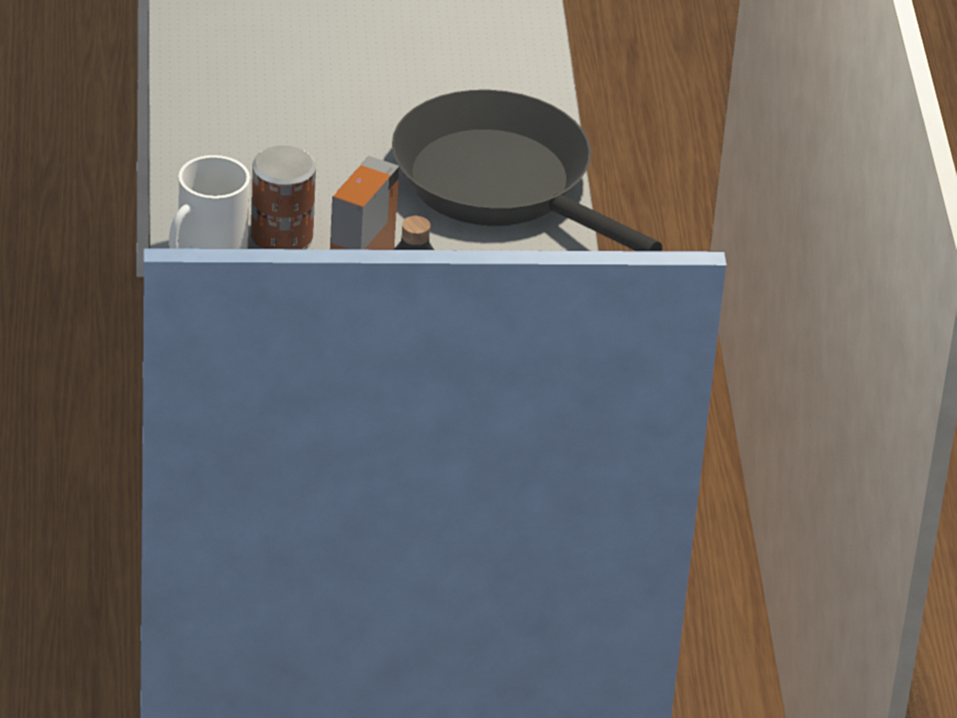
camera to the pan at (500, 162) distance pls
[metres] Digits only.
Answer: 5.0
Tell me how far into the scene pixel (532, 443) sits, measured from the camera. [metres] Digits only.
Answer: 4.0
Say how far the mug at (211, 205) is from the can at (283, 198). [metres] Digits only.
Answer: 0.1
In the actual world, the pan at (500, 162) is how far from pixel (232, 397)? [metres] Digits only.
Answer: 1.1
